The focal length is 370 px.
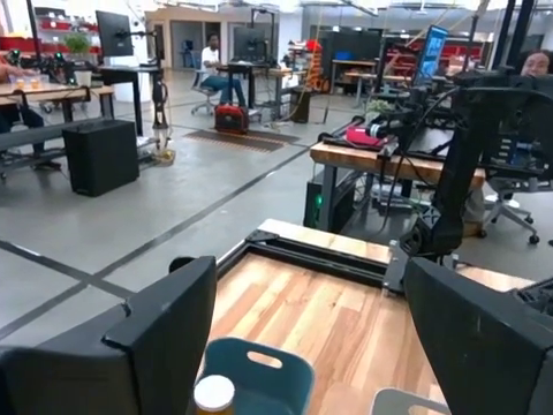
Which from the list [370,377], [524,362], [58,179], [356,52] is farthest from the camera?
[356,52]

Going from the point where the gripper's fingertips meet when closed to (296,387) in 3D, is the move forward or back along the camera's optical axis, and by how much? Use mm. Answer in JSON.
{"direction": "forward", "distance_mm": 362}

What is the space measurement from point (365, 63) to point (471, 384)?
556.7 cm

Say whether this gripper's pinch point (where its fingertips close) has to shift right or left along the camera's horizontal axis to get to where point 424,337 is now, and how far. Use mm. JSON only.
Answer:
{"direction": "right", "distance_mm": 25}

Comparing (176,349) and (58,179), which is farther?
(58,179)

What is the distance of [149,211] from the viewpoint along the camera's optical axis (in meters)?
3.106

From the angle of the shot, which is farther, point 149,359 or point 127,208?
point 127,208

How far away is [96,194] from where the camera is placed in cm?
330.9

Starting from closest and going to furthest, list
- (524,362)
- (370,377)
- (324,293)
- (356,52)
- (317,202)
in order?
(524,362) → (370,377) → (324,293) → (317,202) → (356,52)

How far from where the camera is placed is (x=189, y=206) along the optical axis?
3215 mm

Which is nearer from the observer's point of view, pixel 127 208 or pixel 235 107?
pixel 127 208

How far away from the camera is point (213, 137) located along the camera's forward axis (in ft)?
18.004

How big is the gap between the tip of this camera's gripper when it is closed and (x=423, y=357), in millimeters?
568

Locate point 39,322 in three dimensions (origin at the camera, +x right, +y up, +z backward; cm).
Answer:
(-116.4, -56.4, -183.8)

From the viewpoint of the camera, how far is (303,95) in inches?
215.31

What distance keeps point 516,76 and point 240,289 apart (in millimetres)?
583

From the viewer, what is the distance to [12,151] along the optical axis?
3.522 m

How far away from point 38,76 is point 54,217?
4.821 feet

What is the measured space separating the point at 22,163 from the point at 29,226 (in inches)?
34.42

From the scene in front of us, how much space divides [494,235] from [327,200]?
1636 mm

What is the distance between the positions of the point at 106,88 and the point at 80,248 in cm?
192.0

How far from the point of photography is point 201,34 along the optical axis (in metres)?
5.635

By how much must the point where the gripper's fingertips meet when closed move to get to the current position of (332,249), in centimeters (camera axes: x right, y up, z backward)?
(11.7, -7.8, -75.4)

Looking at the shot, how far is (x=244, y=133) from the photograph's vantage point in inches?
226.28

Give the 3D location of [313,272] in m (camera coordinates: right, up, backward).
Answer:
(0.080, -0.140, -0.798)

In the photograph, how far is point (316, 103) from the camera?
5.700 meters

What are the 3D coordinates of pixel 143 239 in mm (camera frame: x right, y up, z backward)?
(-946, -226, -2670)
